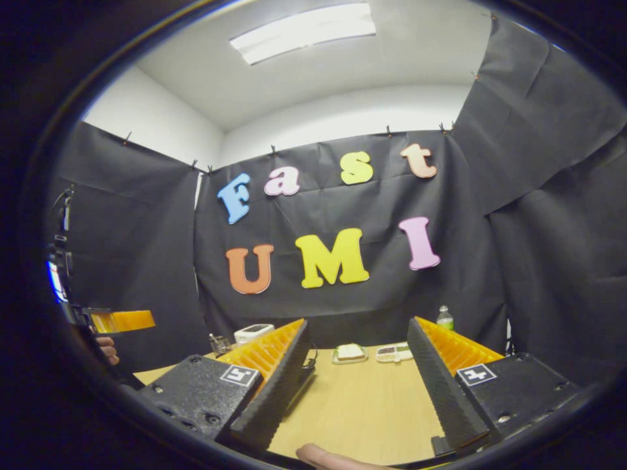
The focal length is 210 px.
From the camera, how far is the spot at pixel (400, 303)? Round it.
I'd estimate 94 cm.
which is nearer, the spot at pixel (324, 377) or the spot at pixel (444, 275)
The spot at pixel (324, 377).
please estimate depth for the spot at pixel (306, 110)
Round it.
I'd say 210 cm.
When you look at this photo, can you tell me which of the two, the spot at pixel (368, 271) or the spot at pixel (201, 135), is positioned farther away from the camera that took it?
The spot at pixel (201, 135) lies farther out.
